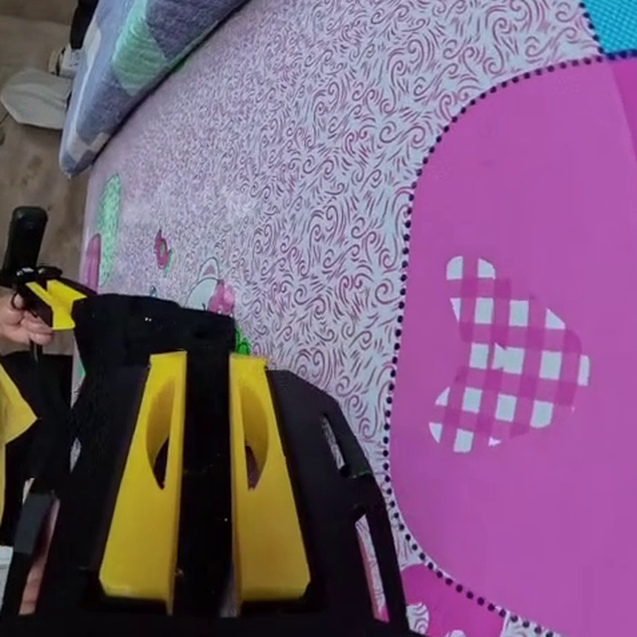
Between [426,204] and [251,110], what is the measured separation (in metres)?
0.14

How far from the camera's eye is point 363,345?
14.4cm

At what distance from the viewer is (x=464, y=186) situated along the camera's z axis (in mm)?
120

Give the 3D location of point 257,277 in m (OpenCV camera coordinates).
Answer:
(-0.031, -0.022, 0.196)

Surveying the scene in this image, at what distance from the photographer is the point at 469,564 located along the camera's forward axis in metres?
0.10

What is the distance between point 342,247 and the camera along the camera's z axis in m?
0.15

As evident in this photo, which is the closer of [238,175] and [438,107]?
[438,107]

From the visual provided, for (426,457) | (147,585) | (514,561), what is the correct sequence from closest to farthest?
(147,585) → (514,561) → (426,457)

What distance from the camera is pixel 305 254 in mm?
171

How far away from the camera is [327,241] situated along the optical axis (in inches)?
6.37

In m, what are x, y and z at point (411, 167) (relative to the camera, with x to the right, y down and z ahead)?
(0.036, -0.054, 0.135)

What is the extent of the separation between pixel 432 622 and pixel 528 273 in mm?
111

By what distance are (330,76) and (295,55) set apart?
0.124ft

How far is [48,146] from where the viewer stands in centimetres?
205.3

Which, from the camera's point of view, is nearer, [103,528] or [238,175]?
[103,528]

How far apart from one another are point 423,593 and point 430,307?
94mm

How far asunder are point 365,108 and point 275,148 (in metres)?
0.06

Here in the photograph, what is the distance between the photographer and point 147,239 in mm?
319

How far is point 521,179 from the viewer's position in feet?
0.35

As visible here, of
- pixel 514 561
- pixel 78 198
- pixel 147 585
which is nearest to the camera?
pixel 147 585

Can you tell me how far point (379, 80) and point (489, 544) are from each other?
0.17 metres

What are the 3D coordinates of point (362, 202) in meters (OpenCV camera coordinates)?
(0.019, -0.045, 0.150)

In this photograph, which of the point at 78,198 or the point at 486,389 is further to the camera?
the point at 78,198
